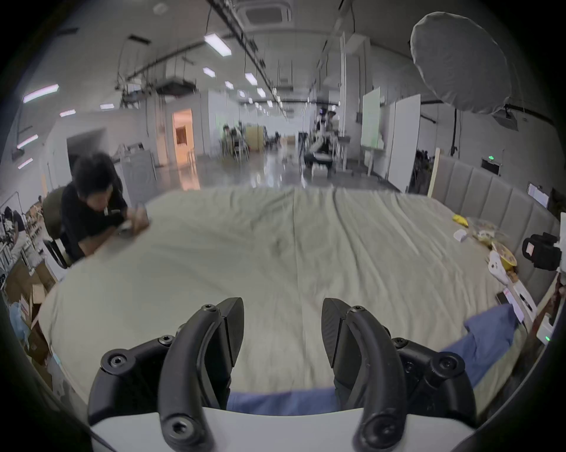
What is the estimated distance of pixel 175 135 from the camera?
5403 millimetres

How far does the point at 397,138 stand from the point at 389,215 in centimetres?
297.3

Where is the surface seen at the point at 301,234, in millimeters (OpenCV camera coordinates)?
(59, 24, 528)

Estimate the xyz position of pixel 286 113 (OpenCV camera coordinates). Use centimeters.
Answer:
(14.3, -461.5, 585.4)

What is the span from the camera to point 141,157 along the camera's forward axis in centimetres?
165.1

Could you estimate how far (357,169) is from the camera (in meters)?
4.067

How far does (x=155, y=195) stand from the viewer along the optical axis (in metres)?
2.066

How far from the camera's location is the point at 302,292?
33.4cm

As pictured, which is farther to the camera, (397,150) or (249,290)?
(397,150)

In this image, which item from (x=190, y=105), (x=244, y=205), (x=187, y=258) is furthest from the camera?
(x=190, y=105)

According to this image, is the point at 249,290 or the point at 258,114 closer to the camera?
the point at 249,290

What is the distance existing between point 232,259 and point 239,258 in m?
0.020

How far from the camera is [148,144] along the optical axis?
4798 mm

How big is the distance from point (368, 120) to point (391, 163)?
1403 mm

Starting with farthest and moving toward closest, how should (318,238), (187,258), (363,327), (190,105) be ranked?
(190,105) > (318,238) > (187,258) > (363,327)

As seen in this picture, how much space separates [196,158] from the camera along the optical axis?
5940 mm

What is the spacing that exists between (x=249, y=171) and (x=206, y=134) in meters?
3.601

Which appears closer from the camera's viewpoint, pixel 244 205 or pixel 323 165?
pixel 244 205

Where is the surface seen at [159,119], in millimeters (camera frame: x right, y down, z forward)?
(-5083, -4435, 4700)

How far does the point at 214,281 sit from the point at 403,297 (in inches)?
17.18

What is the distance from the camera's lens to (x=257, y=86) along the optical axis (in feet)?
17.657

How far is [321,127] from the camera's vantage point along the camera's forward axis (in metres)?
3.473

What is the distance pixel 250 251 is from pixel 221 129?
24.101 feet
